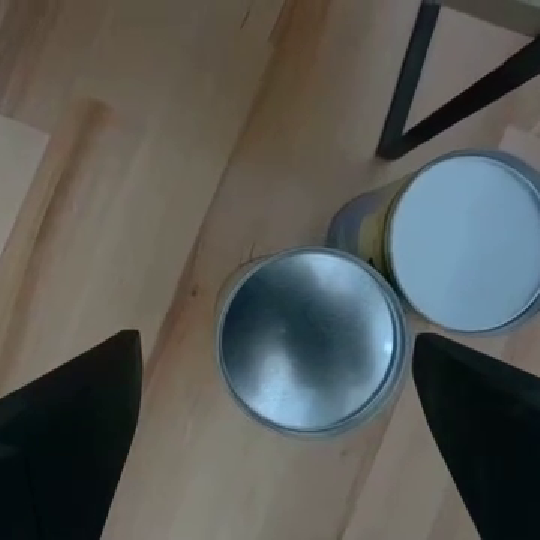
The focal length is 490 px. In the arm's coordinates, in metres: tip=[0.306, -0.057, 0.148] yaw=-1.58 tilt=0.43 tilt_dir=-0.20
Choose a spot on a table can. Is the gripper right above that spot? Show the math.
Table can: pixel (308, 338)
Where the gripper would land: (257, 340)
Error right in the picture ~ 0.018 m
Error up in the picture ~ 0.001 m
Picture right, in the arm's axes = (cos(yaw), sin(yaw)) = (cos(-1.58), sin(-1.58)) = (-0.009, -1.000)
Picture up, in the arm's axes = (-sin(yaw), cos(yaw)) = (1.000, -0.009)
Move = error right * picture right + error up * picture up = 0.018 * (-0.009, -1.000) + 0.001 * (1.000, -0.009) = (0.001, -0.018) m
Target = tip + move = (0.306, -0.057) + (0.001, -0.018) = (0.307, -0.075) m
Distance to move = sqrt(0.001**2 + (-0.018)**2) = 0.018 m
Lined up (within 0.02 m)? 0.018 < 0.02, so yes
